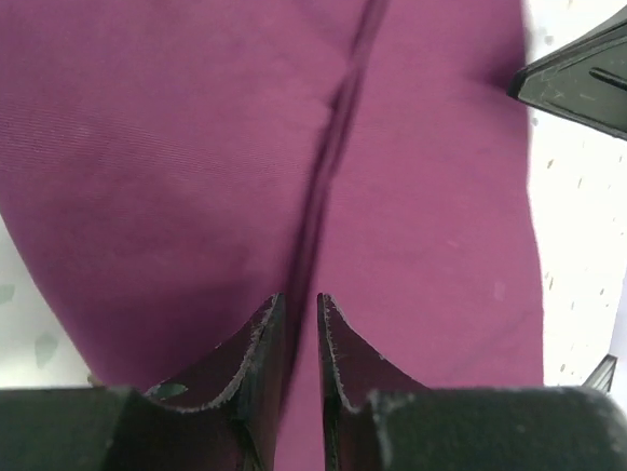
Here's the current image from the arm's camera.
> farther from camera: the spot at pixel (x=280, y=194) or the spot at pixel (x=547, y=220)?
the spot at pixel (x=547, y=220)
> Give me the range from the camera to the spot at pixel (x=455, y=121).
22.4 centimeters
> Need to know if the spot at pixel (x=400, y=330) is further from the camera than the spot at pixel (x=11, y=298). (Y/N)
Y
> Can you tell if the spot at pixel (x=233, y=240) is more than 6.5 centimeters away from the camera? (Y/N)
Y
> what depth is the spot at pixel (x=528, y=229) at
27.9 centimeters
